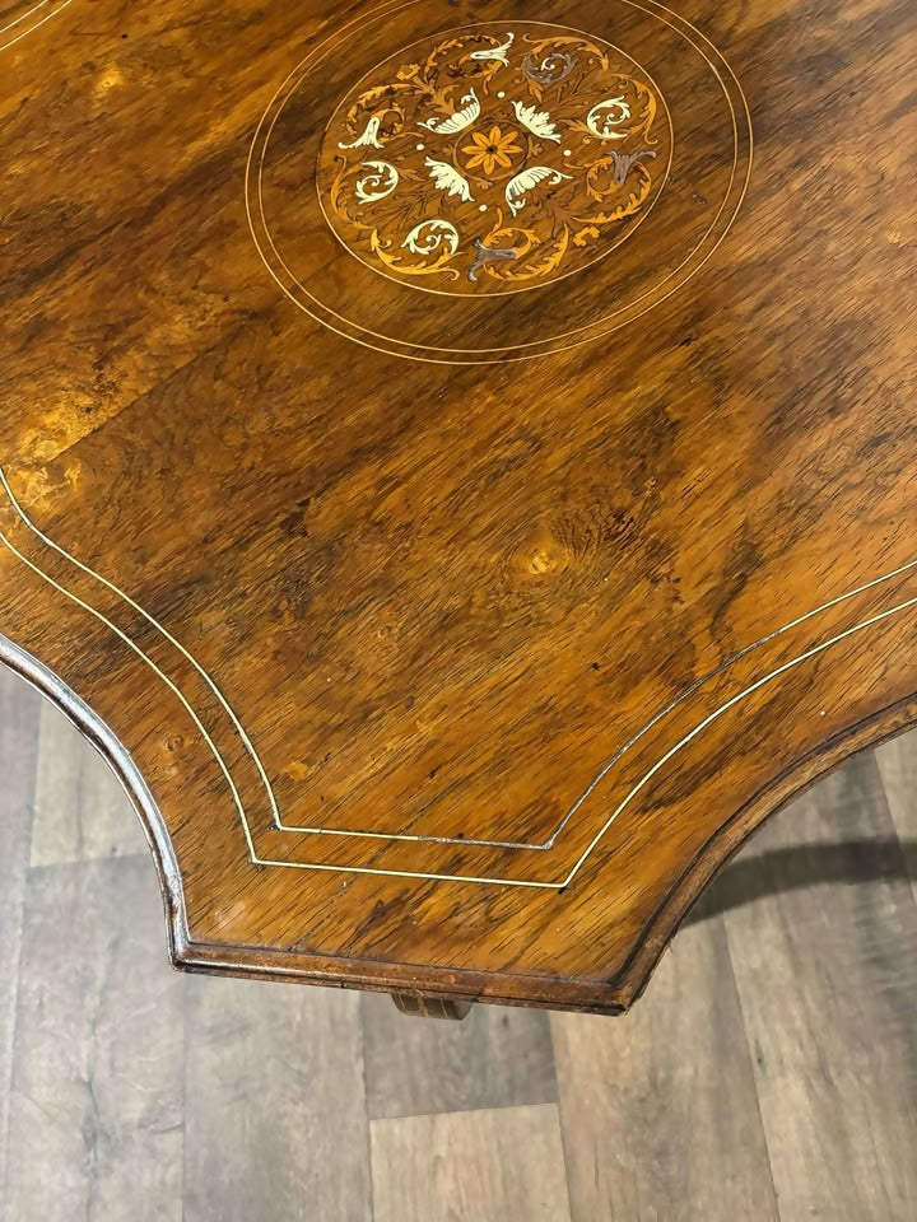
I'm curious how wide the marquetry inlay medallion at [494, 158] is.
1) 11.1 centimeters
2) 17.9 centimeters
2

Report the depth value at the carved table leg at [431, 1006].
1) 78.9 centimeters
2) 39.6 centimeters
1

